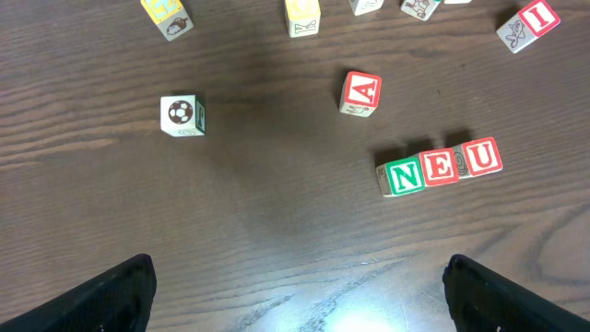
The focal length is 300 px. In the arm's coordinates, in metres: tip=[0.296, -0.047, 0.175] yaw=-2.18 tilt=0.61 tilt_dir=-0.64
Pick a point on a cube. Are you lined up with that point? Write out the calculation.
Cube: at (361, 88)
Going straight down, the gripper lands at: (291, 233)
Offset right in the image ~ 0.060 m
Offset up in the image ~ 0.126 m
Image right, in the arm's axes = (cos(yaw), sin(yaw)) = (cos(-2.18), sin(-2.18)) = (-0.572, -0.820)
Image up, in the arm's axes = (-sin(yaw), cos(yaw)) = (0.820, -0.572)
Move = offset right * image right + offset up * image up = 0.060 * (-0.572, -0.820) + 0.126 * (0.820, -0.572) = (0.069, -0.121) m
Goal = tip + move = (0.296, -0.047) + (0.069, -0.121) = (0.365, -0.168) m
Length of the move = sqrt(0.069**2 + (-0.121)**2) = 0.139 m
Lined up (within 0.02 m)? 0.139 >= 0.02, so no
